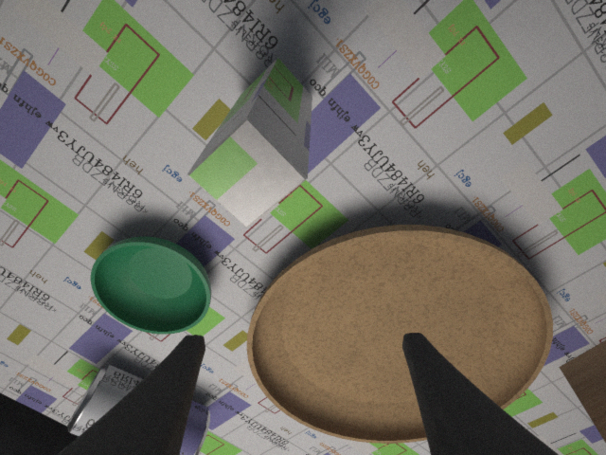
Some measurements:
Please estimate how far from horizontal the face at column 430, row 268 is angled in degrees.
0
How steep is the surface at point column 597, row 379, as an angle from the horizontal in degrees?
90
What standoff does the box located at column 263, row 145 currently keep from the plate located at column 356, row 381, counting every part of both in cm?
8.8
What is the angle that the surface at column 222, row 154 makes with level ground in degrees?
0
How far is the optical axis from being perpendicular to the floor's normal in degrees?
59
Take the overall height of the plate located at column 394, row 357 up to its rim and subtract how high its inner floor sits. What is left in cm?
2.7
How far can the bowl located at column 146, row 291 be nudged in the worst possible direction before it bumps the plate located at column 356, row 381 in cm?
3.7
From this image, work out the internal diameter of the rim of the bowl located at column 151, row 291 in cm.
9.1
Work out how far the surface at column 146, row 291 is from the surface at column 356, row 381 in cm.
22.7
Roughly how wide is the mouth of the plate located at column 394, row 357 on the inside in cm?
25.4
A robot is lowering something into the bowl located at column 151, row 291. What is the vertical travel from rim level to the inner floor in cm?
2.3
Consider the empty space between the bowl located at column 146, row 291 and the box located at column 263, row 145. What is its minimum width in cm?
11.6
